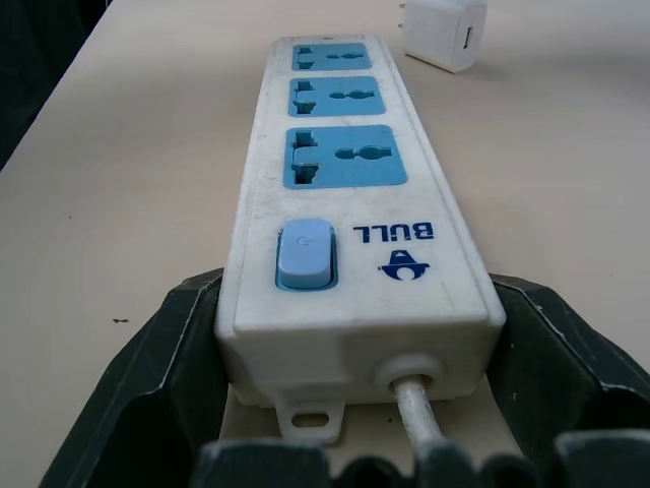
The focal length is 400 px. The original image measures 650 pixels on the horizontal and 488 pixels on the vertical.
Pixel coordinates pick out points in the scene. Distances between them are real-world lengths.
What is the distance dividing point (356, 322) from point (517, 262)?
0.252ft

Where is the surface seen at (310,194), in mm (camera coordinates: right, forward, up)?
(-2, 99, 12)

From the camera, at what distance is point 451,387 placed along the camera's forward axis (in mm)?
85

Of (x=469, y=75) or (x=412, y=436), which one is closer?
(x=412, y=436)

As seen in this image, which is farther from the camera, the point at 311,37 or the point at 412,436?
the point at 311,37

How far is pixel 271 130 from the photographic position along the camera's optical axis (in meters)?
0.125

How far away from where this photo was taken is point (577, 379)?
0.198 feet

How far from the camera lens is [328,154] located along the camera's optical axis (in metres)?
0.112

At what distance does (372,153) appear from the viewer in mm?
116

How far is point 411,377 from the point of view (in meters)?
0.080

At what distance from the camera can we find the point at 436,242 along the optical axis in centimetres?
8.5

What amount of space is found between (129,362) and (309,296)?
0.106ft

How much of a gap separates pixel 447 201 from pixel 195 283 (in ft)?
0.197

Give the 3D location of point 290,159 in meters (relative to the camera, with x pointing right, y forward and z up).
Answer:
(-0.008, 0.112, 0.023)

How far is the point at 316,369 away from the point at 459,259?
1.43 inches

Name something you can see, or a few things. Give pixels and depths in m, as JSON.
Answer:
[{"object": "power strip", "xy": [345, 193], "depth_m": 0.099}]

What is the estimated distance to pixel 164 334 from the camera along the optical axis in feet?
0.217
